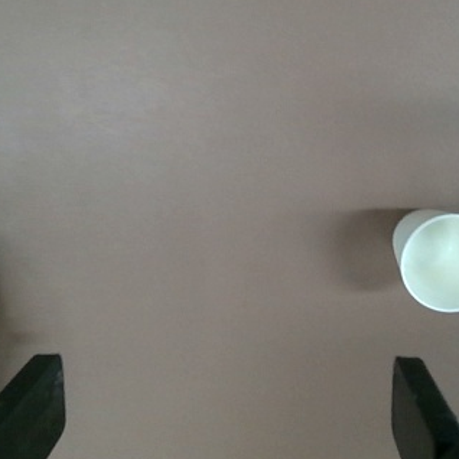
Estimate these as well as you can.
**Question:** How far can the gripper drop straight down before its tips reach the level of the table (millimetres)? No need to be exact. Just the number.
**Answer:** 346

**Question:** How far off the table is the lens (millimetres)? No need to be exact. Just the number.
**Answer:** 502

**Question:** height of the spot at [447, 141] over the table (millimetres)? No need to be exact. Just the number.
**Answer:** 0

